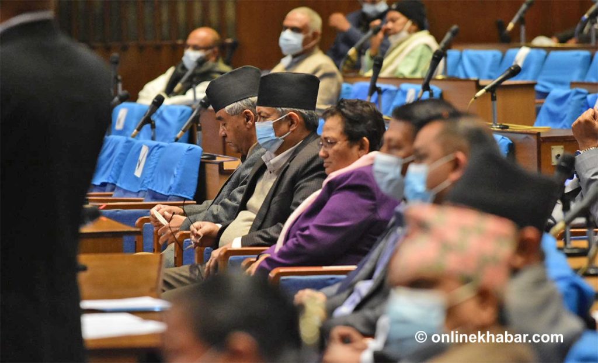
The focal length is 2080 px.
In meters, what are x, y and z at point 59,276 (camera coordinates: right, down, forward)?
(-0.50, 0.20, 4.38)

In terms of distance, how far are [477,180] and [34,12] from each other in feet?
3.26

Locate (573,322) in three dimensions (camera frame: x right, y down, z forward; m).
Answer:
(0.54, 0.28, 4.10)

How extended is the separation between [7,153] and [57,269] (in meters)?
0.31

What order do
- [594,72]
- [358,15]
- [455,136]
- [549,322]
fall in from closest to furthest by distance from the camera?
[549,322]
[455,136]
[594,72]
[358,15]

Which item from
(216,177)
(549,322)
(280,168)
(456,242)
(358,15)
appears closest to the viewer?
(456,242)

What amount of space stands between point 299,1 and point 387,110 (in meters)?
8.34

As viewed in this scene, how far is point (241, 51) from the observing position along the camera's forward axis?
22.2 meters

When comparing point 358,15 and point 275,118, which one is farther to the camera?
point 358,15

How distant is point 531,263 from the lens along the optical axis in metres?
4.16

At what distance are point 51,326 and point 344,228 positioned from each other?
2.87 metres

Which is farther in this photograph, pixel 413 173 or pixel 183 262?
pixel 183 262

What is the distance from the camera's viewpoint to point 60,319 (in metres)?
4.39

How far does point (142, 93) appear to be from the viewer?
721 inches

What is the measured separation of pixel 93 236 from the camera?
6988mm

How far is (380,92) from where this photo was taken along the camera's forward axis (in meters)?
13.4

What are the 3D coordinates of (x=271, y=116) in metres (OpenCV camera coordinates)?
(-0.12, -0.28, 8.87)

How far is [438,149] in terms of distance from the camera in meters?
5.17

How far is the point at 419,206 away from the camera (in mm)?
3967

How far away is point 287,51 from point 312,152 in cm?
815

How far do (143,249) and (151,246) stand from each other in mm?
59

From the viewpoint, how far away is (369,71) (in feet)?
58.5

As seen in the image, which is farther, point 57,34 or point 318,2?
point 318,2
